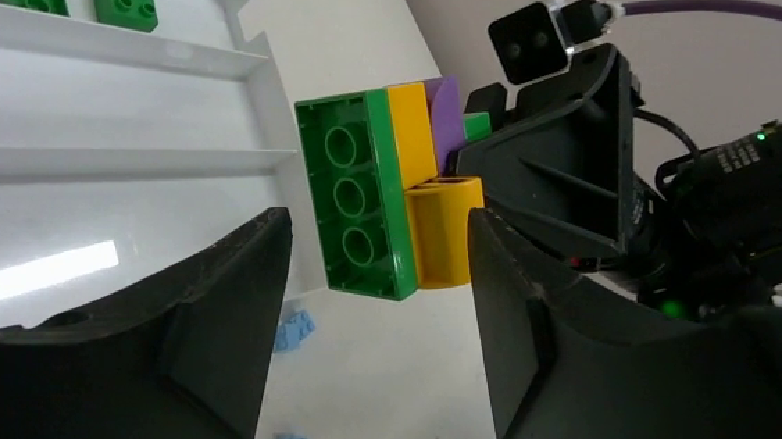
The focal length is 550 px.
<question>In image coordinates where x increases rightward, what sign, negative or positive, does the horizontal displacement from the square green brick at x=124, y=2 to the yellow brick at x=409, y=106 have? Answer in JSON.</question>
<answer>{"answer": "positive"}</answer>
<question>A vertical line sweeps across the photo from right to left. Which does it reach last, the yellow brick at x=409, y=106 or the square green brick at x=124, y=2? Answer in JSON.</question>
<answer>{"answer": "the square green brick"}</answer>
<question>With only the camera's flash as light, would the square green brick at x=124, y=2 receive less flash light than the yellow brick at x=409, y=106? Answer in JSON.</question>
<answer>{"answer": "yes"}</answer>
<question>Is `depth(the square green brick at x=124, y=2) - depth(the yellow brick at x=409, y=106)` negative or positive? Answer in JSON.</question>
<answer>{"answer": "positive"}</answer>
<question>If fog creeps into the image from the bottom edge, which of the square green brick at x=124, y=2 or the yellow brick at x=409, y=106 is swallowed first? Answer in JSON.</question>
<answer>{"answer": "the yellow brick"}</answer>
